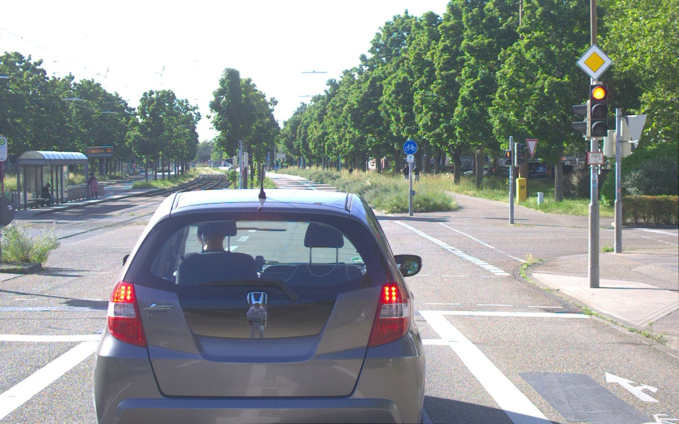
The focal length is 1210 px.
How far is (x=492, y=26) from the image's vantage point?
67210 millimetres

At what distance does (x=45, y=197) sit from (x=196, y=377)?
5918 cm

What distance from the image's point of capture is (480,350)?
11.8 m

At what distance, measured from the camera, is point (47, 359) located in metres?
10.9

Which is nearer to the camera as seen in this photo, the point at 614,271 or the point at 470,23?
the point at 614,271

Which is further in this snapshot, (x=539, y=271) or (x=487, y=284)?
(x=539, y=271)

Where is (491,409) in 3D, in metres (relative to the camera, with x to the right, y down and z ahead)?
(1.10, 1.43, 8.64)

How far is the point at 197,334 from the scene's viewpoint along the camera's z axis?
5.76m

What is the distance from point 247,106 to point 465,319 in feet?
139

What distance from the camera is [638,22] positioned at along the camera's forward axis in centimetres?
5866

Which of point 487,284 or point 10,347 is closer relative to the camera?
point 10,347

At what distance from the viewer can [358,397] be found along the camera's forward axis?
18.8ft

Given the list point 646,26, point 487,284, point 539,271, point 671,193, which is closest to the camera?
point 487,284

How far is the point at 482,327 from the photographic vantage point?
1377 centimetres

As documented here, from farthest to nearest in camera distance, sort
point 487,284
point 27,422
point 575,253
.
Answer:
point 575,253 → point 487,284 → point 27,422

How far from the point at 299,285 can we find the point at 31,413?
241 cm

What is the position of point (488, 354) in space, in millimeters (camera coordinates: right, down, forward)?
(1440, 1389, 11561)

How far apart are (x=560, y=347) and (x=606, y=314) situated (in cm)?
367

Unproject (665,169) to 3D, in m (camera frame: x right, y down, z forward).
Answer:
(13.38, -1.53, 49.48)

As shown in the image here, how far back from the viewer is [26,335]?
1257 centimetres

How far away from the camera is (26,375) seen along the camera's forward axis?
32.5 ft

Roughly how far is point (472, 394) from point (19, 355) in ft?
14.2

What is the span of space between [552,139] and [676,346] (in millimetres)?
43256
